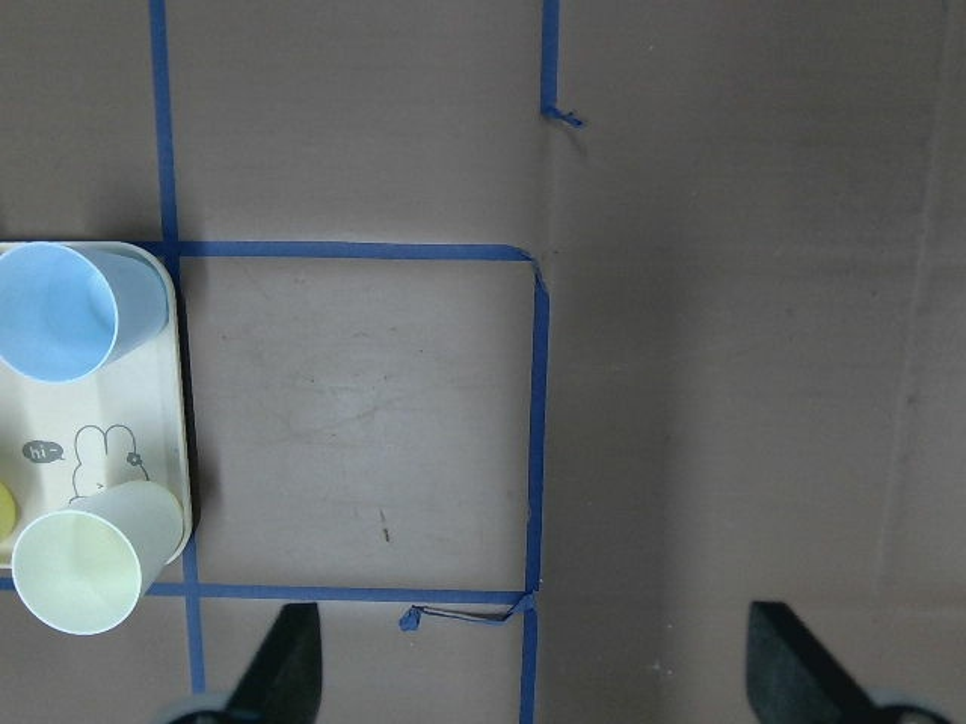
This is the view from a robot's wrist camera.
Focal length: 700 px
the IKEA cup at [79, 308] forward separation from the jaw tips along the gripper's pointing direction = 11.5 inches
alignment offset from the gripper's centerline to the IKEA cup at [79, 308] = left by 10.8 inches, then up by 2.4 inches
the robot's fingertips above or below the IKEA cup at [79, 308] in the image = below
